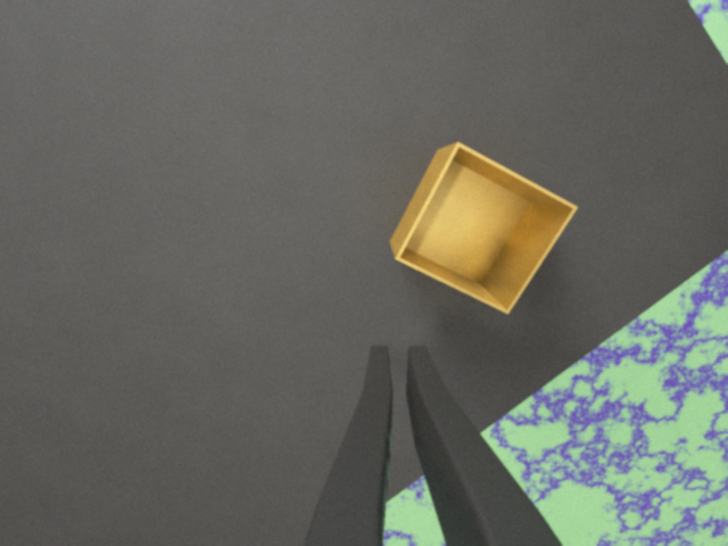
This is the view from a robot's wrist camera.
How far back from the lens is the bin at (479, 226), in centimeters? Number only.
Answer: 29.9
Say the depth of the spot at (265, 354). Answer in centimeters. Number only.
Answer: 33.8
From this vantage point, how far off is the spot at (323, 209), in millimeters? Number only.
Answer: 299
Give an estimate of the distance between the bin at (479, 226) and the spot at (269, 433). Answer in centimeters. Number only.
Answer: 29.8
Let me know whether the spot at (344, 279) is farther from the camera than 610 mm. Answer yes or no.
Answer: no
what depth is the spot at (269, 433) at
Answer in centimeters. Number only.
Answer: 36.3
